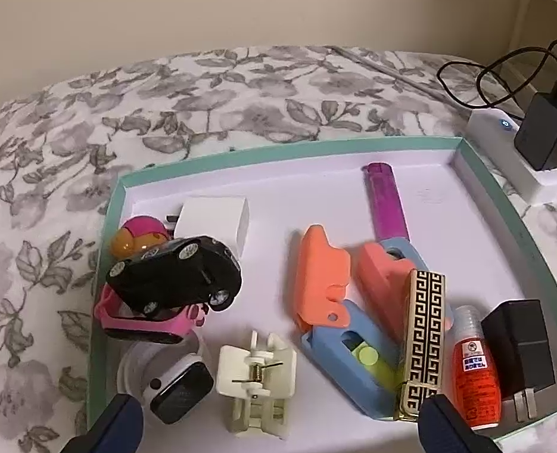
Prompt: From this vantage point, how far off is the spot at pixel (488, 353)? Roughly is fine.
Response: Roughly 173 mm.

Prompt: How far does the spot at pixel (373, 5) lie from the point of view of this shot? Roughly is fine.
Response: Roughly 473 mm.

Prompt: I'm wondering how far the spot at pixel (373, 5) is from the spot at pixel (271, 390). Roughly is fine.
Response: Roughly 547 mm.

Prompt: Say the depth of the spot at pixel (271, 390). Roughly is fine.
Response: Roughly 147 mm.

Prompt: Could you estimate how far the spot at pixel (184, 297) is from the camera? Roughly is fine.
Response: Roughly 173 mm.

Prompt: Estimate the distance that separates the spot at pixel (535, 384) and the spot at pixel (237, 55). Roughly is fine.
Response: Roughly 494 mm.

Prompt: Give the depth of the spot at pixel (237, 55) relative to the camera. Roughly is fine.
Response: Roughly 471 mm.

